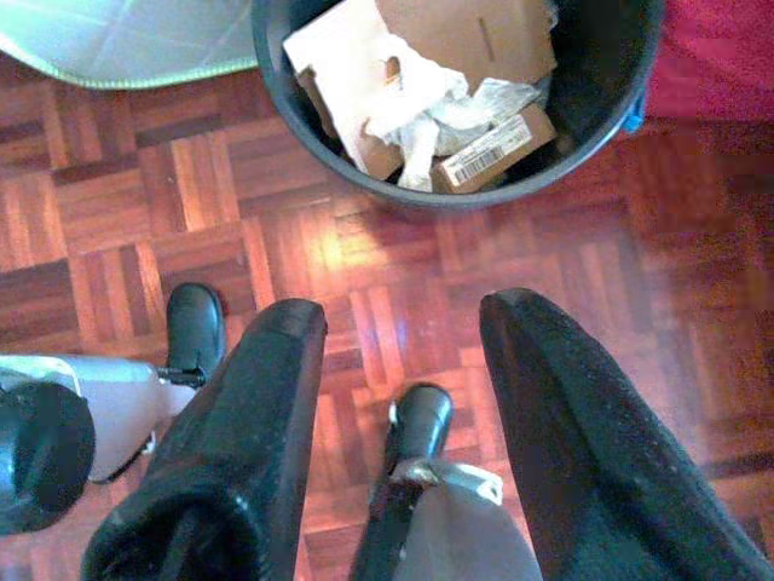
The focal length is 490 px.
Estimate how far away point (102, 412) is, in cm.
34.9
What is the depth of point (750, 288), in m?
0.607
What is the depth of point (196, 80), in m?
0.634
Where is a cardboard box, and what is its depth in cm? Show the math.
Pixel: (472, 168)
Endpoints: (481, 138), (502, 171)
Span in the image = sqrt((502 - 481)^2 + (171 - 138)^2) = 39 px
True span: about 3.7 cm
Distance from the camera = focal length * true span / span in the image = 490 * 3.7 / 39 = 46.5 cm
